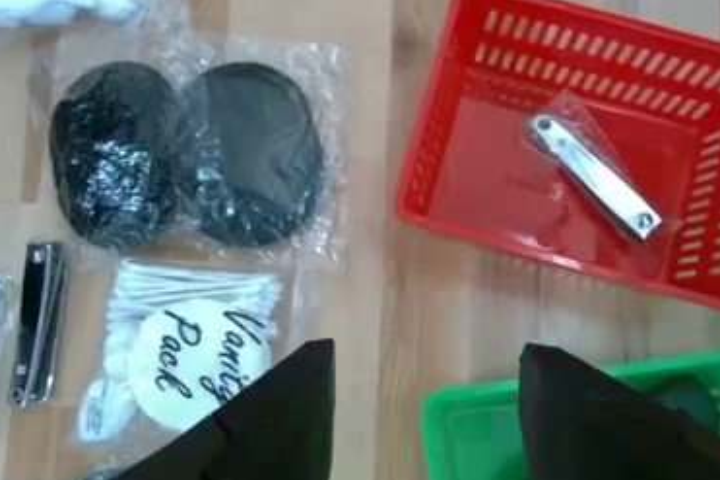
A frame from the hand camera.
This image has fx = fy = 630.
Length of the bagged nail clipper?
Options: 7.0 inches | 1.6 inches | 3.3 inches
3.3 inches
The green basket is how far from the camera?
Options: 5.3 inches | 7.8 inches | 11.6 inches | 17.3 inches
11.6 inches
What's the camera's distance to the bagged nail clipper?
Options: 1.3 inches | 12.1 inches | 5.7 inches | 2.7 inches
12.1 inches
